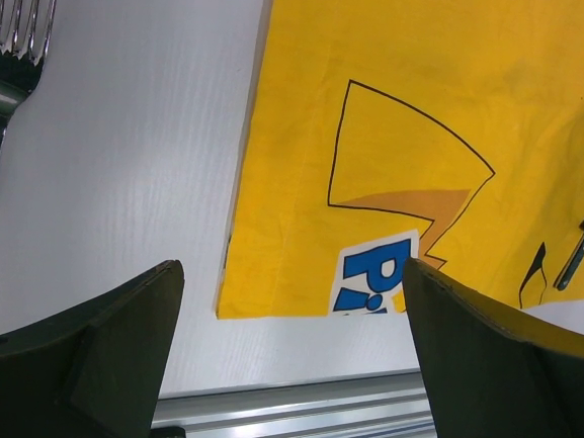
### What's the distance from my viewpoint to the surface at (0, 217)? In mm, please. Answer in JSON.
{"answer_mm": 224}

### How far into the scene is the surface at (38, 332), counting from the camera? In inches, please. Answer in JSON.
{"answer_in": 3.2}

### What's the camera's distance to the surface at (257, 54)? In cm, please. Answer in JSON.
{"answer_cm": 23.5}

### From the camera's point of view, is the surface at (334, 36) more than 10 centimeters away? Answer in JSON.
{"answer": true}

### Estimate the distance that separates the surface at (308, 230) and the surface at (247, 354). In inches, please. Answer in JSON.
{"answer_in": 4.8}

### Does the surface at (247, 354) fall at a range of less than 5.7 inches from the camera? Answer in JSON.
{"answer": false}

